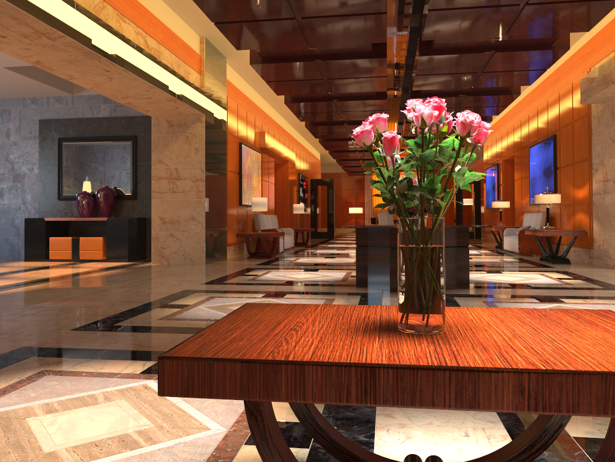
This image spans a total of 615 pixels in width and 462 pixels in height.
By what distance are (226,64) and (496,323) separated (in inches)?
410

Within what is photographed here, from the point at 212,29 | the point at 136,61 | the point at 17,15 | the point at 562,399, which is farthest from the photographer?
the point at 212,29

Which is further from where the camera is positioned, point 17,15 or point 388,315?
point 17,15

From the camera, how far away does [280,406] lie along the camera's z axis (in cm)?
234

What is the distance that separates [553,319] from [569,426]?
882 millimetres

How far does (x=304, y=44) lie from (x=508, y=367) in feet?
23.1

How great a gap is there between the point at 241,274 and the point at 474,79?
5431 mm

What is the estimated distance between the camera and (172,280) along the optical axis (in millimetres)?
7175

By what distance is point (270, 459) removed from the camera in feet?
4.02

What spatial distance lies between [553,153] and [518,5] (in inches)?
234

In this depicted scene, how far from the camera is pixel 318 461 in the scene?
181 centimetres

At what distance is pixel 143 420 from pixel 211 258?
7.94 meters

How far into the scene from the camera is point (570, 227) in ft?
34.4

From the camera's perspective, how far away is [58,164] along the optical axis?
37.0 ft

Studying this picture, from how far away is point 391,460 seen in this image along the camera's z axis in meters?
1.60

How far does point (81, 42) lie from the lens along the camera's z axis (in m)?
5.81

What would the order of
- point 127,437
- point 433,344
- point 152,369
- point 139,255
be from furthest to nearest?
point 139,255, point 152,369, point 127,437, point 433,344

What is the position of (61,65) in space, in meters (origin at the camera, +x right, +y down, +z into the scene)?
(-3.06, -1.79, 6.62)

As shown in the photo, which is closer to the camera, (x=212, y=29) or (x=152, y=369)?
(x=152, y=369)

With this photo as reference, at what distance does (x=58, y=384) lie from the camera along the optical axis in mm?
2666

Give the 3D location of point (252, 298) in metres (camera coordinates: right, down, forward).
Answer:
(-0.57, 0.92, 5.51)

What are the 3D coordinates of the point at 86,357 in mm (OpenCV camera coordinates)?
(-1322, 882, 3178)

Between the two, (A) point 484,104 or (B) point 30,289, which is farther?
(A) point 484,104
